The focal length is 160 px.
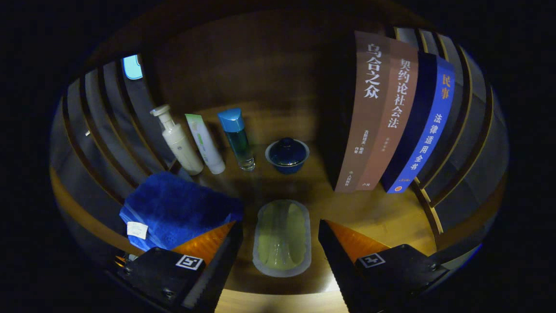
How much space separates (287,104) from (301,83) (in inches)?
2.34

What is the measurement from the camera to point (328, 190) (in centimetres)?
25.6

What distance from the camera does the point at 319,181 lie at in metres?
0.27

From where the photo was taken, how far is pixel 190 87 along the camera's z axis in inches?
10.91

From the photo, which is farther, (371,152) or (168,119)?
(168,119)

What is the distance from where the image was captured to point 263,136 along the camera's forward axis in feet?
1.21

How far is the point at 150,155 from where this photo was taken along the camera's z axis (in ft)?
0.86

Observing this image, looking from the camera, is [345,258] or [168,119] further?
[168,119]

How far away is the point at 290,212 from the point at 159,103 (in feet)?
1.29

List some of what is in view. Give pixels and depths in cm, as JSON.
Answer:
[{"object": "white tube", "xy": [205, 143], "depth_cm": 26.8}, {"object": "wooden desk", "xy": [379, 218], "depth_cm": 19.3}, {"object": "white pump bottle", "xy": [178, 141], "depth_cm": 26.3}, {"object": "blue cap", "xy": [231, 120], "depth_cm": 23.4}, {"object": "folded blue towel", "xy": [176, 209], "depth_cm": 17.7}, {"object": "small blue lidded cup", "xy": [287, 154], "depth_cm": 26.5}]

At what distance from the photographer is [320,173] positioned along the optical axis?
0.29m

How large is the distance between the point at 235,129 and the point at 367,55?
8.62 inches

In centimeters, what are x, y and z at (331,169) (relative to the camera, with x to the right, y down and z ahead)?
(10.3, 2.8, 29.3)

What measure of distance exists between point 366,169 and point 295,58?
0.806 ft

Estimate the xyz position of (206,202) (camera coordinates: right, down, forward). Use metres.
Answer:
(-0.098, 0.071, 0.194)

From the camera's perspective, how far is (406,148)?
0.16 metres

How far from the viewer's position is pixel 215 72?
256 millimetres

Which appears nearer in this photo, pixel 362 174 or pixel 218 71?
pixel 362 174
